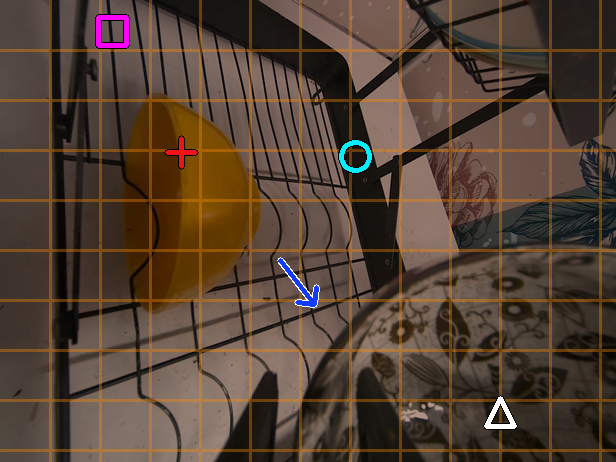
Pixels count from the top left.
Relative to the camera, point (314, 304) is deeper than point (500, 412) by 7.3 in.
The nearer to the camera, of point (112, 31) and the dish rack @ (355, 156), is point (112, 31).
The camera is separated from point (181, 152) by 4.7 in.
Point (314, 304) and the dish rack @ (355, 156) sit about 6.9 in from each other.
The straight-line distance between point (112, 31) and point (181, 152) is 7.6 in.
